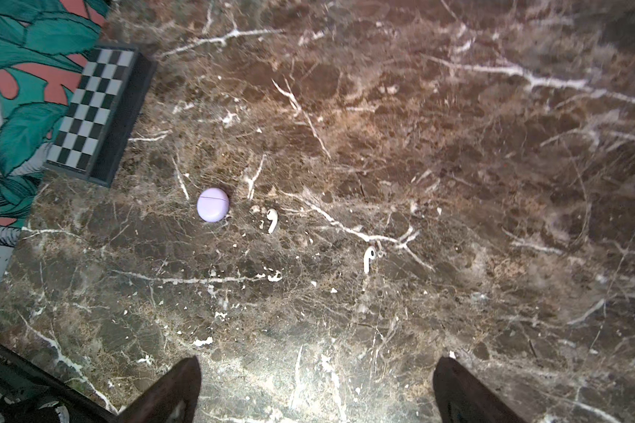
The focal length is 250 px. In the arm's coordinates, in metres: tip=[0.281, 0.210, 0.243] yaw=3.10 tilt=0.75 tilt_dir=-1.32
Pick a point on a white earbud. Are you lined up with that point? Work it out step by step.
White earbud: pixel (371, 253)
Going straight down, the gripper lands at: (360, 318)
Error right in the image: about 0.018 m
Error up in the image: about 0.075 m
Image right, in the arm's axes = (cos(yaw), sin(yaw)) = (cos(3.10), sin(3.10)) = (-0.999, 0.042)
Image up, in the arm's axes = (-sin(yaw), cos(yaw)) = (-0.042, -0.999)
Move = error right * image right + error up * image up = 0.018 * (-0.999, 0.042) + 0.075 * (-0.042, -0.999) = (-0.021, -0.074) m
Goal = tip + move = (0.281, 0.210) + (-0.021, -0.074) = (0.260, 0.136) m
Distance to move = sqrt((-0.021)^2 + (-0.074)^2) = 0.077 m
Lined up (within 0.02 m)? 0.077 >= 0.02, so no
